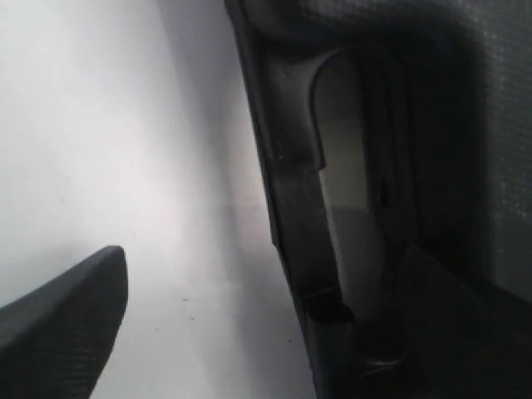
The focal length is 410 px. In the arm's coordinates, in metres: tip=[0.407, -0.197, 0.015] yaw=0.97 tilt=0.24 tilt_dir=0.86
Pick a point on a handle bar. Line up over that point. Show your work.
Handle bar: pixel (291, 200)
Where the gripper would land: (246, 232)
Gap right in the image ≈ 0.007 m
Gap up in the image ≈ 0.028 m
Image right, in the arm's axes = (cos(yaw), sin(yaw)) = (cos(0.97), sin(0.97)) = (0.565, 0.825)
Image up, in the arm's axes = (-sin(yaw), cos(yaw)) = (-0.825, 0.565)
Move = gap right × image right + gap up × image up = 0.007 × (0.565, 0.825) + 0.028 × (-0.825, 0.565) = (-0.019, 0.022) m
New position = tip + move = (0.407, -0.197) + (-0.019, 0.022) = (0.388, -0.175) m
Length of the move = √((-0.019)² + 0.022²) = 0.029 m
Lined up already (within 0.02 m)? 0.029 ≥ 0.02, so no
